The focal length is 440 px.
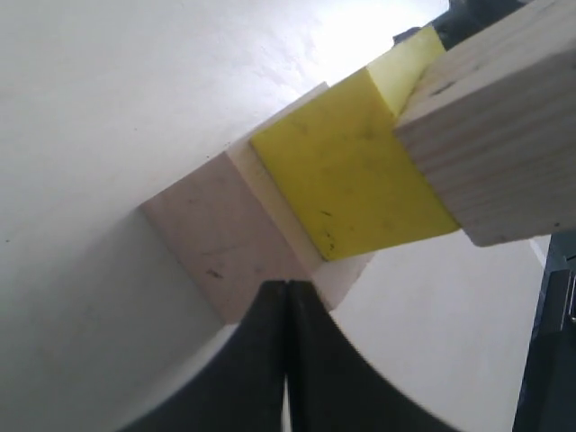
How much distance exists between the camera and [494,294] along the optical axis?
1.469 feet

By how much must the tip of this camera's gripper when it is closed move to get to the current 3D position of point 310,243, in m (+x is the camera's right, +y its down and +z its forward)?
(0.008, -0.013, 0.059)

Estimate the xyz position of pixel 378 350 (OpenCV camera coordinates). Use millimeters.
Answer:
(63, 106, 306)

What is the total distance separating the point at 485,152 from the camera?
0.125 m

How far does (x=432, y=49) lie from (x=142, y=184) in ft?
0.487

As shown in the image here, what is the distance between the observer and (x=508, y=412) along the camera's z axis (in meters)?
0.400

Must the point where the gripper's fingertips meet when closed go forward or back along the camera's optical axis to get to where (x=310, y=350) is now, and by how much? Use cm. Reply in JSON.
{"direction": "back", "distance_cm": 3.7}

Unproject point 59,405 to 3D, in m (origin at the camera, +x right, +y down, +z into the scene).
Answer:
(-0.088, 0.082, 0.174)

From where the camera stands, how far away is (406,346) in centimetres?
33.0

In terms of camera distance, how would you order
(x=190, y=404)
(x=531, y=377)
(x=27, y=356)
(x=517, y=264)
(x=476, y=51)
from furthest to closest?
(x=517, y=264) → (x=531, y=377) → (x=27, y=356) → (x=476, y=51) → (x=190, y=404)

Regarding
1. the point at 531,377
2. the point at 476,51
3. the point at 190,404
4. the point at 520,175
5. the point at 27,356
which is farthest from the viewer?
the point at 531,377

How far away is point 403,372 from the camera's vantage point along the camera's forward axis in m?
0.320

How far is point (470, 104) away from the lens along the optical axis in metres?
0.122

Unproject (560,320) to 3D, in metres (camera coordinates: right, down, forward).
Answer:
(0.299, 0.136, 0.489)

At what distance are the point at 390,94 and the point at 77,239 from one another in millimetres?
146

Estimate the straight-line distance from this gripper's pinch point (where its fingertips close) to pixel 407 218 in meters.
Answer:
0.054

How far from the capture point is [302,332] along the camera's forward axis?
89 mm

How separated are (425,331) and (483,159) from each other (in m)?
0.260

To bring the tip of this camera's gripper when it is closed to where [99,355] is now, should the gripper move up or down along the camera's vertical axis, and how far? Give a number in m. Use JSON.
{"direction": "down", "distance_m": 0.035}

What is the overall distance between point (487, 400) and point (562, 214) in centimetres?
32.9

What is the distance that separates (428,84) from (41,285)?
168mm

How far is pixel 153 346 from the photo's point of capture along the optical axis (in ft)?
0.673

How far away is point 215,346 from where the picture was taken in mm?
226

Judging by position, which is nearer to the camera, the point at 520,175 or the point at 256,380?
the point at 256,380

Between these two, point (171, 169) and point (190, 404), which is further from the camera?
point (171, 169)

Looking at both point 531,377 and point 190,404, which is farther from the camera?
point 531,377
